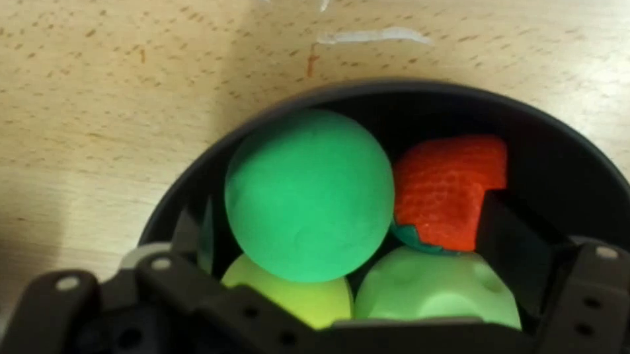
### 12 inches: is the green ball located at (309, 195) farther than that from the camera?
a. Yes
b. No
b

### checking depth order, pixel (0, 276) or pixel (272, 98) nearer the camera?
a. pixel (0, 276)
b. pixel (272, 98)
b

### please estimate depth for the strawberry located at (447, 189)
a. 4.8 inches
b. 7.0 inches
b

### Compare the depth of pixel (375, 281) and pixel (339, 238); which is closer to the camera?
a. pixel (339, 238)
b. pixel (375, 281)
a

